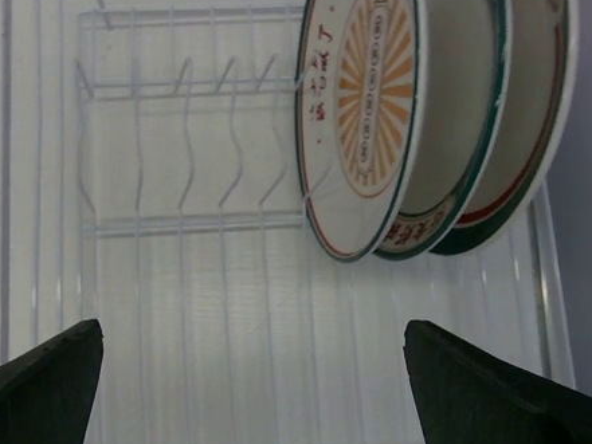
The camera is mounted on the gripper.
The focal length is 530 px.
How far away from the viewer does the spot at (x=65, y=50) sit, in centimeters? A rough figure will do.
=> Along the camera's viewing axis, the spot at (x=65, y=50) is 42 centimeters out.
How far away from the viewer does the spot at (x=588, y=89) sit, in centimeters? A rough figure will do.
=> Along the camera's viewing axis, the spot at (x=588, y=89) is 44 centimeters out.
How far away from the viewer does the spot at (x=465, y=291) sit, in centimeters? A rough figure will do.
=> Along the camera's viewing axis, the spot at (x=465, y=291) is 41 centimeters out.
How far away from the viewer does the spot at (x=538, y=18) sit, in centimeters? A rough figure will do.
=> Along the camera's viewing axis, the spot at (x=538, y=18) is 26 centimeters out.
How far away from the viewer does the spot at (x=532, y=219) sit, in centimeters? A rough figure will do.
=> Along the camera's viewing axis, the spot at (x=532, y=219) is 43 centimeters out.
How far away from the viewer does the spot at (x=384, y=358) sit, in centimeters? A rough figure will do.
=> Along the camera's viewing axis, the spot at (x=384, y=358) is 39 centimeters out.
